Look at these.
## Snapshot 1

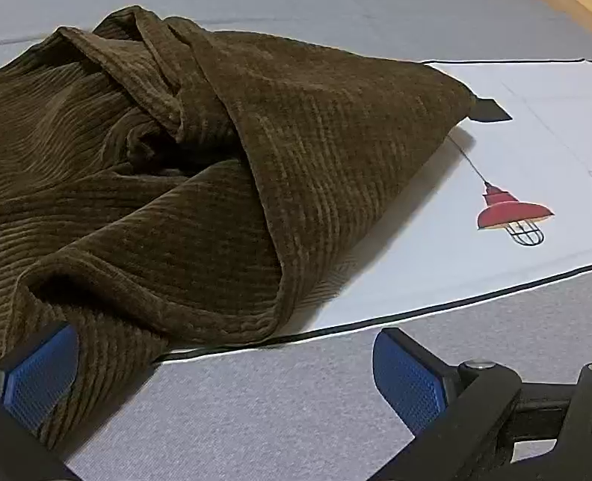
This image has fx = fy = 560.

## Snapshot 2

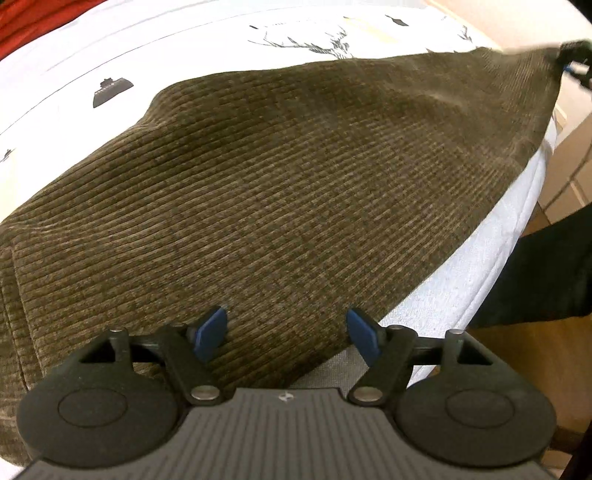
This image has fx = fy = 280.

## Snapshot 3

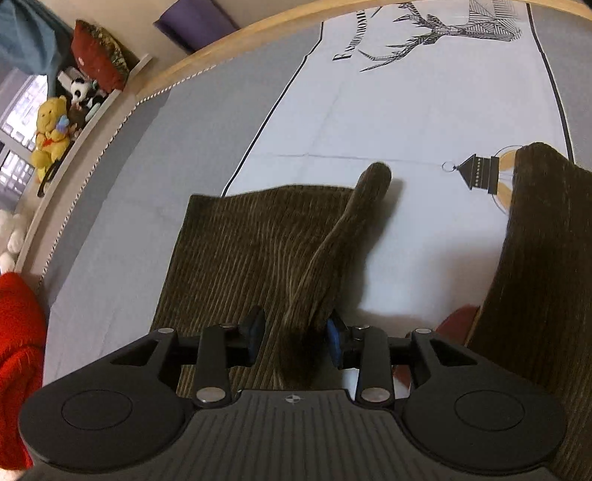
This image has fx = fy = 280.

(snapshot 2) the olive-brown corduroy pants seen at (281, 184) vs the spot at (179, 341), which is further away olive-brown corduroy pants seen at (281, 184)
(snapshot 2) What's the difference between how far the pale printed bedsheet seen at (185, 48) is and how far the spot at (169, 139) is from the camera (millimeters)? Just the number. 112
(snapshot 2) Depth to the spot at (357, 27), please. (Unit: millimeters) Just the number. 374
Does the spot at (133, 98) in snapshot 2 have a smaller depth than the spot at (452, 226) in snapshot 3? No.
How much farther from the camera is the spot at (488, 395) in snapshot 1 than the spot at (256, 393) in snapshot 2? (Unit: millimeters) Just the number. 24
